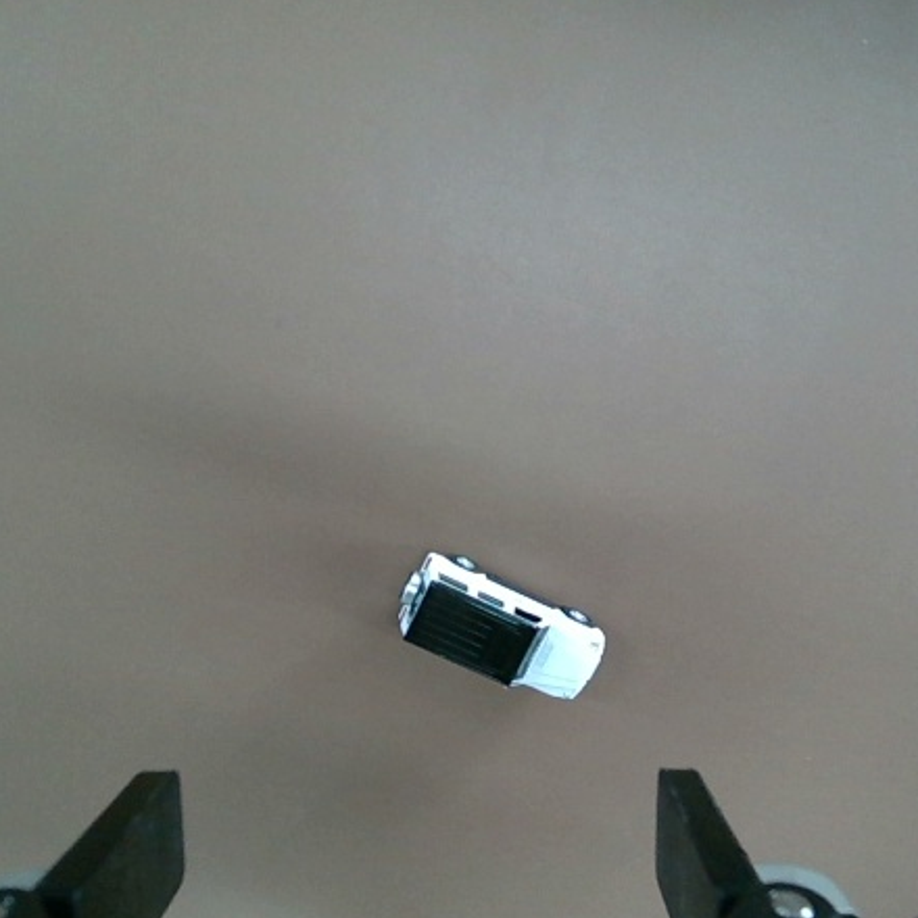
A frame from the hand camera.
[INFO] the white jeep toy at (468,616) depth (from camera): 18.6 in
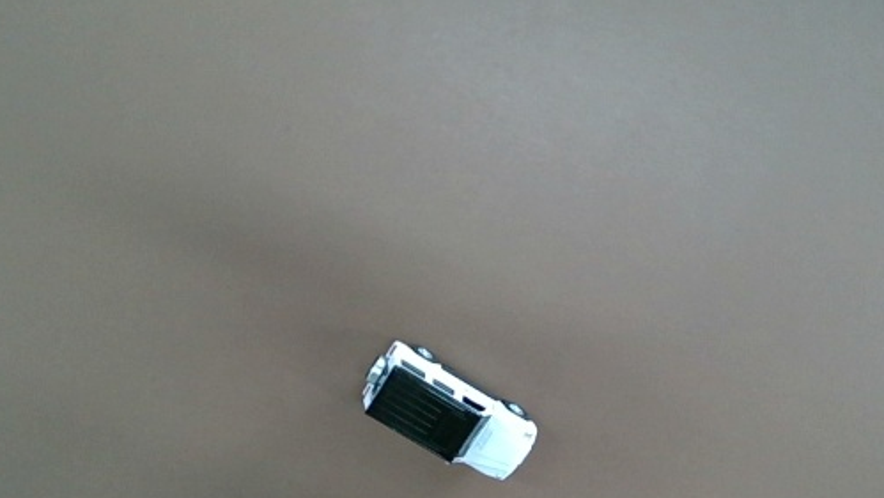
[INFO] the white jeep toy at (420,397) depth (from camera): 18.3 in
